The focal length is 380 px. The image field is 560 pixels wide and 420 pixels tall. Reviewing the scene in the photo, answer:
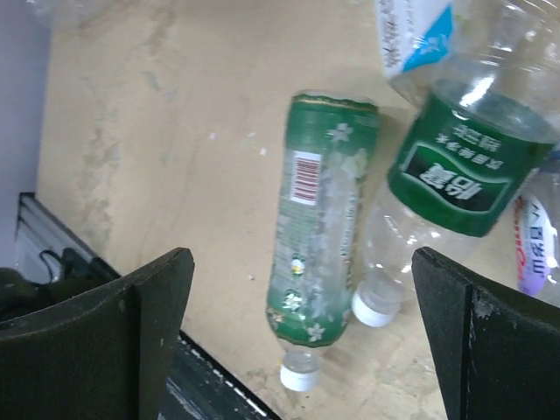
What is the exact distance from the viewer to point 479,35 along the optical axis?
0.15 meters

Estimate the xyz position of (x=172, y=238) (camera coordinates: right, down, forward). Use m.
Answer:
(-0.123, 0.033, 0.446)

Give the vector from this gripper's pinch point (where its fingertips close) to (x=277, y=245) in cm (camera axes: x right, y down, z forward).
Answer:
(-1.0, 0.7, 12.2)

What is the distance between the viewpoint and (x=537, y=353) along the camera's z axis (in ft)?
0.22

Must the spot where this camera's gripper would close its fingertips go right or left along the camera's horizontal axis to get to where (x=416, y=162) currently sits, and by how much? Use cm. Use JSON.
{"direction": "right", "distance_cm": 5.8}

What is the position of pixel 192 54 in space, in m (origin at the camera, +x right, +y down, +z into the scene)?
(-0.092, -0.165, 0.408)

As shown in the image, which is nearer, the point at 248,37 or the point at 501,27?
the point at 501,27

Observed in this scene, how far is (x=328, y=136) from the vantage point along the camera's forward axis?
0.24m

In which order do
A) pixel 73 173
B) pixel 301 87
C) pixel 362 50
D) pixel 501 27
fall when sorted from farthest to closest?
1. pixel 73 173
2. pixel 301 87
3. pixel 362 50
4. pixel 501 27

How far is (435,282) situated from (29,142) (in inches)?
29.89

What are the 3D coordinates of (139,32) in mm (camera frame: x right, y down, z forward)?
(-169, -214, 467)

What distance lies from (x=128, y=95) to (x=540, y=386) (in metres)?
0.52

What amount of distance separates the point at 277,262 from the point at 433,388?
145 mm

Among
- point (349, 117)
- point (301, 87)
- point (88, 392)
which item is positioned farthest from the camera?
point (301, 87)

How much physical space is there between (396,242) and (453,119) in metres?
0.08

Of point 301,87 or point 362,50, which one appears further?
point 301,87

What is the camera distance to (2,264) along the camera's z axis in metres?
0.73

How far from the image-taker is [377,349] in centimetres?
29.0

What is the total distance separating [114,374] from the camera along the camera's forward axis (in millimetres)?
90

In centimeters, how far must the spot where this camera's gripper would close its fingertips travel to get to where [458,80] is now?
10.0

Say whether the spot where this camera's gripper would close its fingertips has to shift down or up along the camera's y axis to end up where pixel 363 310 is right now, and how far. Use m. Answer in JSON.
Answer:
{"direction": "down", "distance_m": 0.052}

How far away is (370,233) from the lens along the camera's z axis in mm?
231

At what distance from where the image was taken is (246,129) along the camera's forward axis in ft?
1.20

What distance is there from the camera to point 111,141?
0.52 meters

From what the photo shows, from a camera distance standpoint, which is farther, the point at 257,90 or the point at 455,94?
the point at 257,90

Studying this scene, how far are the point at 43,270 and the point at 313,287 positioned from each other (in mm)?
599

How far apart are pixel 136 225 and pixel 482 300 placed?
465 mm
